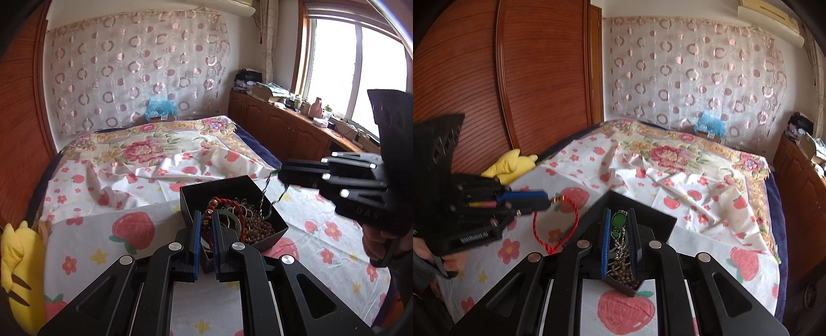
Estimate the distance from the camera to the floral bedspread seen at (144, 150).
=> Around 37.8 in.
What's farther from the viewpoint: point (258, 127) or point (259, 225)?
=> Point (258, 127) is the more distant one.
Range to the black open box seen at (274, 221)?
=> The black open box seen at (274, 221) sits about 8.9 in away.
What's the camera depth reading for point (166, 210)?
=> Roughly 10.9 in.
distance the floral bedspread seen at (144, 150) and point (96, 166)
=> About 13.1 in.
Point (96, 166) or point (330, 166): which one is nearer the camera?
=> I'd say point (330, 166).
